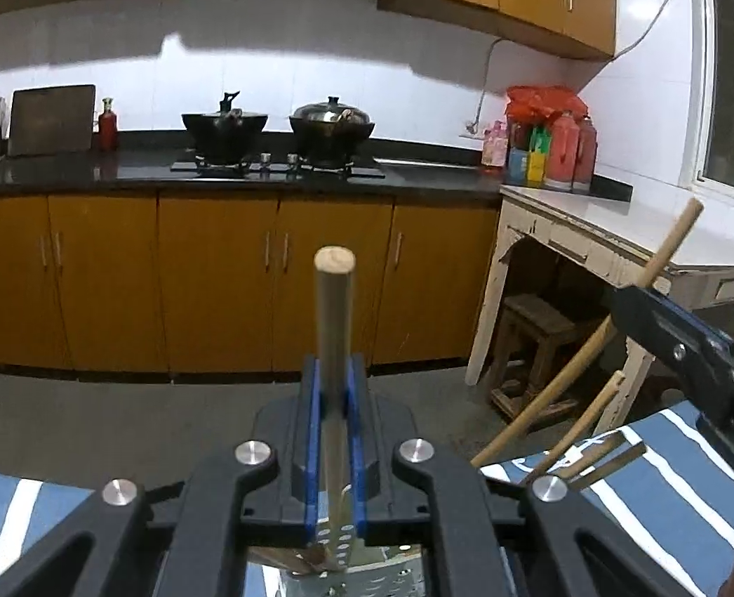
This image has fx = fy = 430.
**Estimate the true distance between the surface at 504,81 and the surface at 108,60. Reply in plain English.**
Straight-line distance, the surface at 504,81 to the surface at 108,60: 1.89 meters.

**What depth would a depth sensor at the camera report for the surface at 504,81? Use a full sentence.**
The surface at 504,81 appears at a camera distance of 1.92 meters.

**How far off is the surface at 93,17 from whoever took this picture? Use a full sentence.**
The surface at 93,17 appears at a camera distance of 1.26 meters.

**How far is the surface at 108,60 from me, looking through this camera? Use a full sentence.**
The photo places the surface at 108,60 at a depth of 1.37 meters.

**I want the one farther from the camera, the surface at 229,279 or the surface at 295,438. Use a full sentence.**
Between the surface at 295,438 and the surface at 229,279, the one that lies farther from the camera is the surface at 229,279.

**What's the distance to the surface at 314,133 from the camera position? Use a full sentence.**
From the lens, the surface at 314,133 is about 1.47 meters away.

